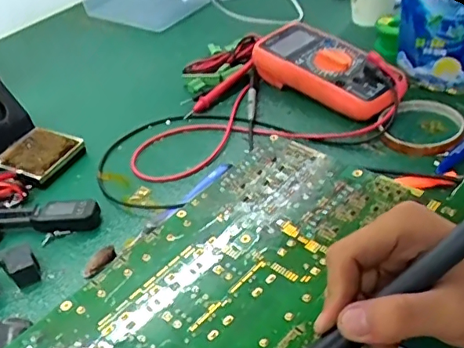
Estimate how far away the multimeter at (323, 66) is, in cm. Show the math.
Edges: (255, 43), (394, 101)
Physical size ≈ 16.5 cm
Size in the image = √((394 − 255)² + (101 − 43)²) = 151 px
Focal length ≈ 530 px
Distance from the camera = focal length × physical size / size in the image = 530 × 16.5 / 151 = 57.9 cm
